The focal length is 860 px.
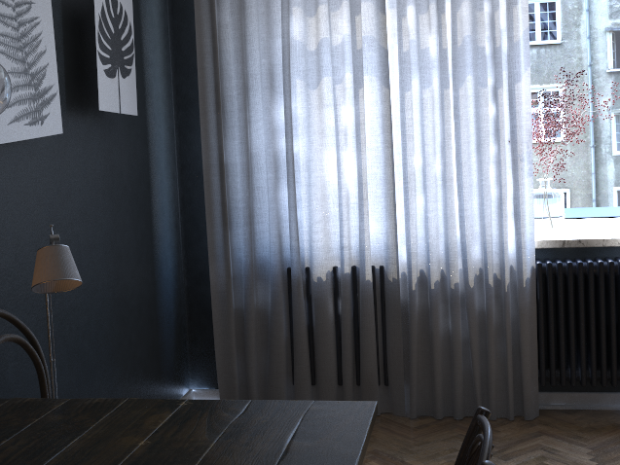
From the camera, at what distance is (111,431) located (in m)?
1.98

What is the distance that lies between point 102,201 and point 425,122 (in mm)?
1541

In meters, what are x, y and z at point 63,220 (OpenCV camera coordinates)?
(-0.93, -0.05, 3.22)

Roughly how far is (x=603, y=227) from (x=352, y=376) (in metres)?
1.47

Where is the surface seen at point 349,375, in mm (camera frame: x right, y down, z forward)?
(196, 706, 4293)

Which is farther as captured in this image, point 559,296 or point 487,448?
point 559,296

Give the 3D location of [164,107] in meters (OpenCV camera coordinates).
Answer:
(-0.74, -0.64, 4.34)

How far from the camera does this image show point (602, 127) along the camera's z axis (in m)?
4.34

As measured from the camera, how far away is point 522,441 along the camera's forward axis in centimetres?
387

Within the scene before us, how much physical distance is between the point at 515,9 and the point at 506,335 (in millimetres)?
1512

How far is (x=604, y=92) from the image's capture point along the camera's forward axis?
14.2 ft

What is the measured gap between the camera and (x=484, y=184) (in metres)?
4.04

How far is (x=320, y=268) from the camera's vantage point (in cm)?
425

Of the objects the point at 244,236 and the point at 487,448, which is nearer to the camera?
the point at 487,448

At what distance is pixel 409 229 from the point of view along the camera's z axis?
412 cm

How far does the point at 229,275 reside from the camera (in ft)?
14.2

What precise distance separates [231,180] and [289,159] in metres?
0.33

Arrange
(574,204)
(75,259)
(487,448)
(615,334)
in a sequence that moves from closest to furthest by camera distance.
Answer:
(487,448), (75,259), (615,334), (574,204)

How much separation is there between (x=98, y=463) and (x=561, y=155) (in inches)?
127

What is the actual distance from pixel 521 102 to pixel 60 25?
207cm

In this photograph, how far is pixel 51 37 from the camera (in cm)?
294

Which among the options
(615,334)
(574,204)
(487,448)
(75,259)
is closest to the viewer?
(487,448)
